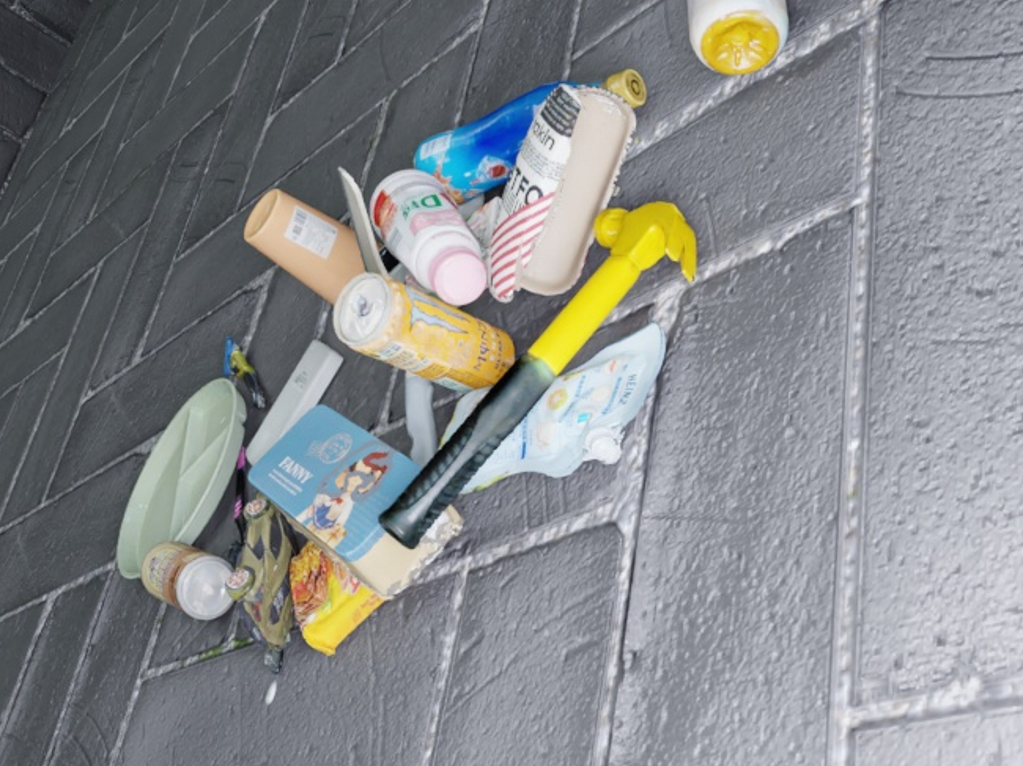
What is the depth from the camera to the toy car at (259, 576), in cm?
119.4
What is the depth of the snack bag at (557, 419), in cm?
99.5
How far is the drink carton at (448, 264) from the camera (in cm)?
121.0
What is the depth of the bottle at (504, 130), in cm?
119.5
